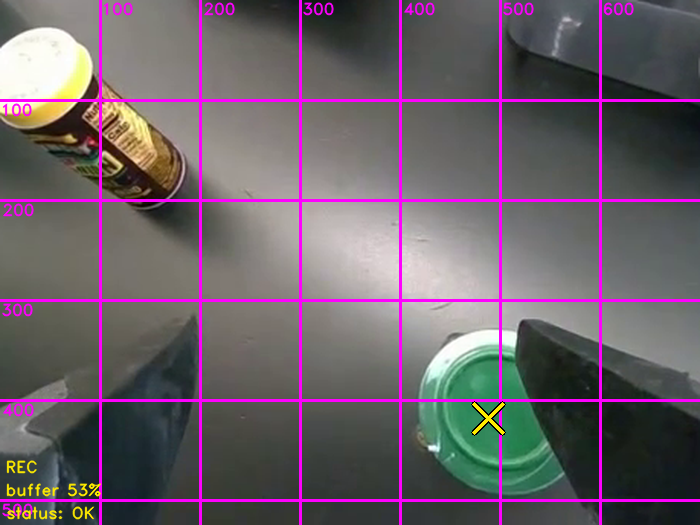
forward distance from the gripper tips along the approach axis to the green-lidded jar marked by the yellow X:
0.6 in
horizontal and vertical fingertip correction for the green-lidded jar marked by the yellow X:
right: 1.5 in / down: 1.4 in
